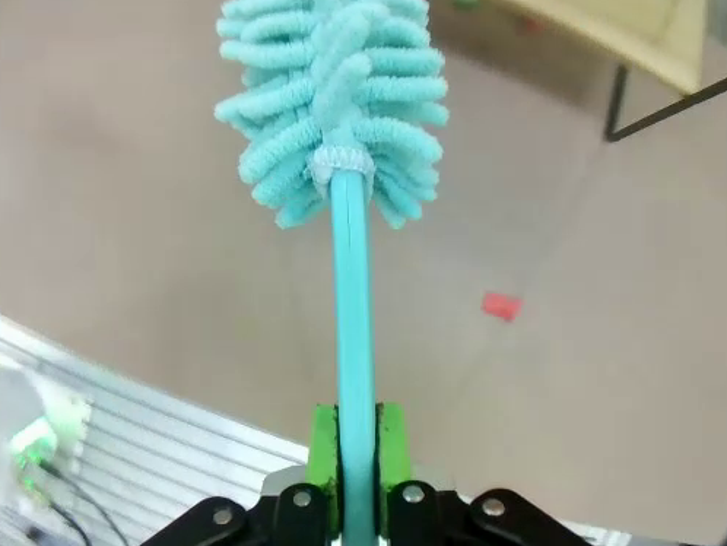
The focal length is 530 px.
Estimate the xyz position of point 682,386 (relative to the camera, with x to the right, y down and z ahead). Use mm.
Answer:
(363, 125, 511)

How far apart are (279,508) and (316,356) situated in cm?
39.7

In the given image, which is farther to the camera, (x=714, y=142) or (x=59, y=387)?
(x=59, y=387)

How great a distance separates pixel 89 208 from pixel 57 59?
176 mm

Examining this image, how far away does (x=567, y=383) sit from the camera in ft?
1.66

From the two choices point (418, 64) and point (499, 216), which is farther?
point (499, 216)

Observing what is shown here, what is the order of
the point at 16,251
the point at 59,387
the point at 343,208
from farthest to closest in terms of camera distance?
the point at 59,387 > the point at 16,251 > the point at 343,208

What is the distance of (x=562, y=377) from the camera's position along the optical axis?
504 mm

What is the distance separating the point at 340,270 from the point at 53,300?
18.52 inches

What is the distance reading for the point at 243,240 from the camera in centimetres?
48.6

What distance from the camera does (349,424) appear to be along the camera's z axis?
124 millimetres

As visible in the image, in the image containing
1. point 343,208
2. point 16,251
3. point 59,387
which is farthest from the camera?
point 59,387

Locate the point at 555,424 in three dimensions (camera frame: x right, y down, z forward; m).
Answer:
(0.201, 0.155, 0.505)

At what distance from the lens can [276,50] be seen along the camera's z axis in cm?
13.4

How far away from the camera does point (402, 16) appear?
0.462ft

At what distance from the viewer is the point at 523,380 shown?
50.2 cm

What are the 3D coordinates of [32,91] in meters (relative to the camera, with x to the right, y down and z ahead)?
(-0.356, -0.202, 0.469)

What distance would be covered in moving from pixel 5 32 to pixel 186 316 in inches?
15.92

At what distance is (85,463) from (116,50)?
1.767ft

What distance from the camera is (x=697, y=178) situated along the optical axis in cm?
50.3

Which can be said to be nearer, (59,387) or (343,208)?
(343,208)

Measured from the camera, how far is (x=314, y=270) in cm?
49.0

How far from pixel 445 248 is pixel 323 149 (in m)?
0.37
